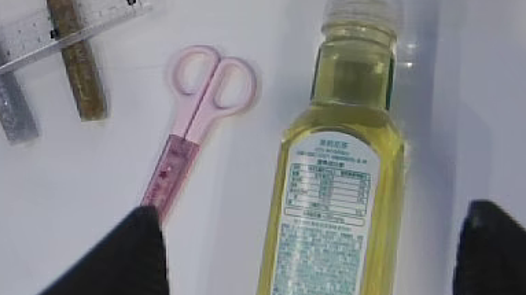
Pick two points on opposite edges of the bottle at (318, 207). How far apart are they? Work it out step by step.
True size ≈ 6.2 cm
Endpoints: (272, 200), (399, 220)
Size in pixels = √((399 − 272)² + (220 − 200)²) = 129 px
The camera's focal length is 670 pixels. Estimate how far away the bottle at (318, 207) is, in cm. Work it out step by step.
Distance from the camera = focal length × true size / size in pixels = 670 × 6.2 / 129 = 32.2 cm
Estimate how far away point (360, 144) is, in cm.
30.9
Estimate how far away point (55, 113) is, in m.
0.404
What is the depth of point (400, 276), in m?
0.352
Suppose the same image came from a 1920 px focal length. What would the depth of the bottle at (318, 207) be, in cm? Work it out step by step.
Distance from the camera = focal length × true size / size in pixels = 1920 × 6.2 / 129 = 92.3 cm
